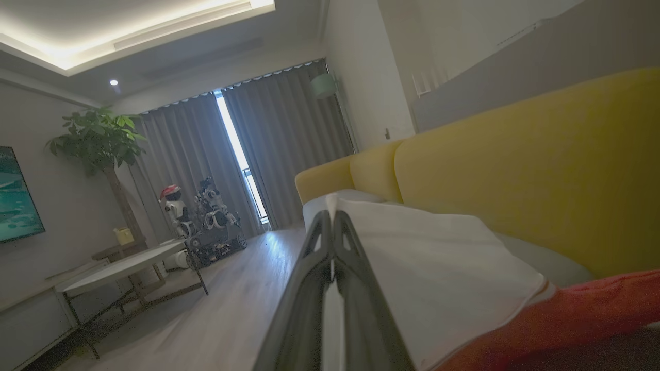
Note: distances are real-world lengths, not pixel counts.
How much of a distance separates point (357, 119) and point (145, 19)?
7.465 feet

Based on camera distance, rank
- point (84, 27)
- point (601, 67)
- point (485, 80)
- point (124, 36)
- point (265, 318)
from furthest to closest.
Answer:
point (124, 36) → point (84, 27) → point (265, 318) → point (485, 80) → point (601, 67)

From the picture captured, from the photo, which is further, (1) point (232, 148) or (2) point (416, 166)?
(1) point (232, 148)

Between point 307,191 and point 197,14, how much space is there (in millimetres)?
2062

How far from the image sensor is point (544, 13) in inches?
36.74

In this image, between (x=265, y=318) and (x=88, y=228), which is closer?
(x=265, y=318)

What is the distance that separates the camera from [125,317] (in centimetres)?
186.5

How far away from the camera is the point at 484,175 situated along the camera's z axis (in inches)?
29.85

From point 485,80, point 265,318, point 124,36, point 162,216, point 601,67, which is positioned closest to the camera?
point 601,67

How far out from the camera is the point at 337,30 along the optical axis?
2613 mm

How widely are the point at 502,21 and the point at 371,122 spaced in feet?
4.917

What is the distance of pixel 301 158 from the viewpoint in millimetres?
3592

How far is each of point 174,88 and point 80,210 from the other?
182.9 cm

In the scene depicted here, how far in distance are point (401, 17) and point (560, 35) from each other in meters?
1.214

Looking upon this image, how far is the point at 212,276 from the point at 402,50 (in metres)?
2.429

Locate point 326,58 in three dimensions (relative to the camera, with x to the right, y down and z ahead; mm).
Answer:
(-49, -1938, 3502)

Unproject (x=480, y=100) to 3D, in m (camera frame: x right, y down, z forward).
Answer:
(0.671, -0.427, 1.101)

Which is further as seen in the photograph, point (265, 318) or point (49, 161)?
point (49, 161)

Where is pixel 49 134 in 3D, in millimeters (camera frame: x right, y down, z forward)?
(-2596, -580, 2193)

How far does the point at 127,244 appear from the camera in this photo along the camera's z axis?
2289mm

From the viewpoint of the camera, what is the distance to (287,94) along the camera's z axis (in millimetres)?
3494

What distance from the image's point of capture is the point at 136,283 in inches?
87.77

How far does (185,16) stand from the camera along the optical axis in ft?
7.737
